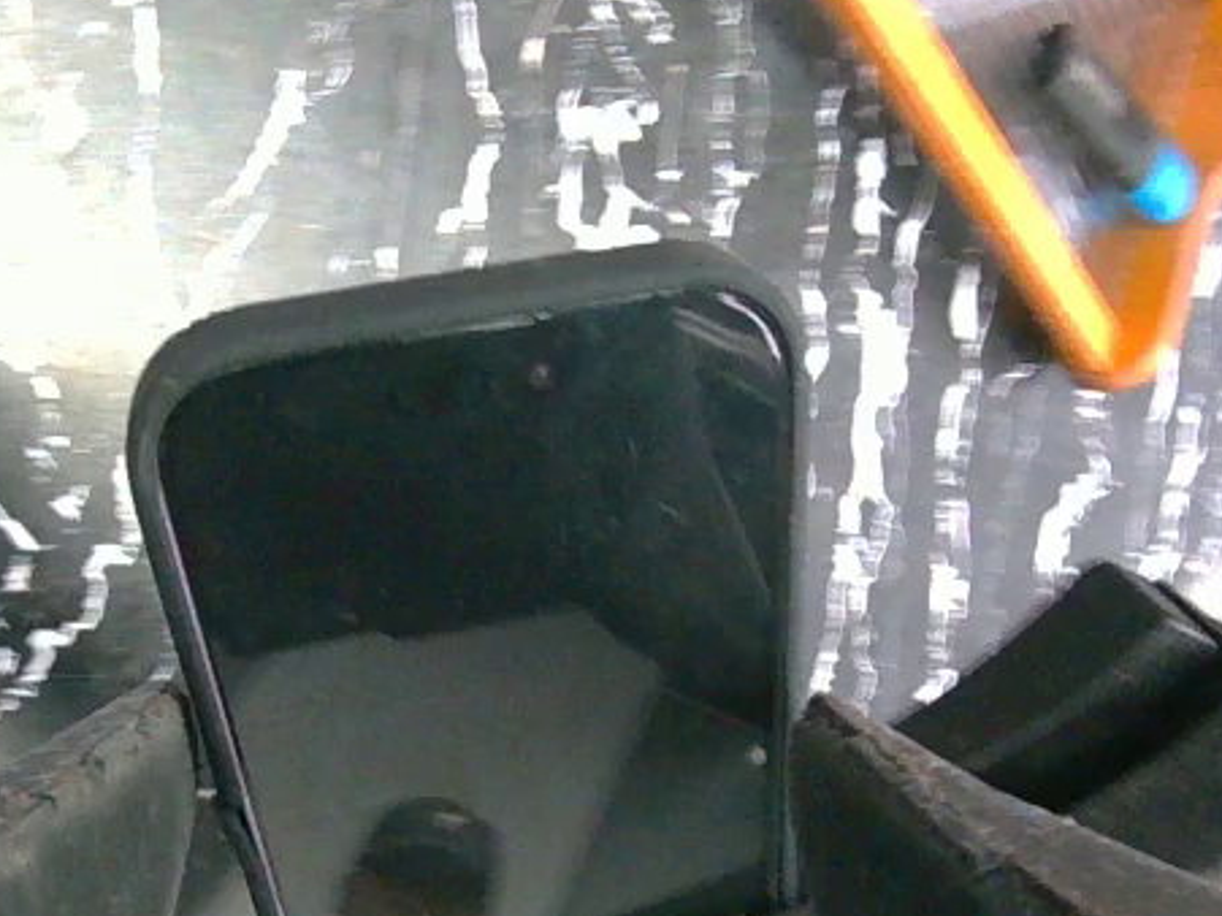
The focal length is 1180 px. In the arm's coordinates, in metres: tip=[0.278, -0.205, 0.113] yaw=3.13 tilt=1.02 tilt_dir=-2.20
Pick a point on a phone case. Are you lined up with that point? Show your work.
Phone case: at (475, 296)
Spot straight below the gripper: (488, 716)
Error right in the picture ≈ -0.017 m
Error up in the picture ≈ 0.050 m
Picture right, in the arm's axes = (cos(yaw), sin(yaw)) = (cos(3.13), sin(3.13)) = (-1.000, 0.012)
Picture up, in the arm's axes = (-sin(yaw), cos(yaw)) = (-0.012, -1.000)
Move = error right * picture right + error up * picture up = -0.017 * (-1.000, 0.012) + 0.050 * (-0.012, -1.000) = (0.016, -0.050) m
New position = tip + move = (0.278, -0.205) + (0.016, -0.050) = (0.294, -0.255) m
Length of the move = sqrt(0.016^2 + (-0.050)^2) = 0.052 m
Lined up (within 0.02 m)? 0.052 >= 0.02, so no
